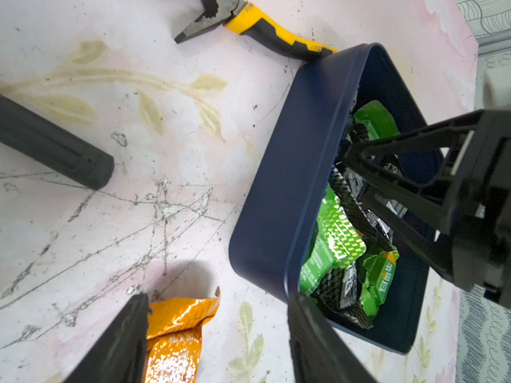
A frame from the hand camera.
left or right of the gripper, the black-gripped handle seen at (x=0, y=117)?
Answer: left
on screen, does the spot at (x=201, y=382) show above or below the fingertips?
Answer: below
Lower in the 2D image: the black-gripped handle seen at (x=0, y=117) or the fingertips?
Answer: the fingertips
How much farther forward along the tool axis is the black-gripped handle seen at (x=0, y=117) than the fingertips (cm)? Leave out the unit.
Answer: 4.1
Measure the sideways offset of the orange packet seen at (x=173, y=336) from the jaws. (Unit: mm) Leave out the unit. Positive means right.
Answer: -25
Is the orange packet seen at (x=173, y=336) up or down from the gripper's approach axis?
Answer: down
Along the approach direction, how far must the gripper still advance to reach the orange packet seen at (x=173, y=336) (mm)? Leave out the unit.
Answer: 26
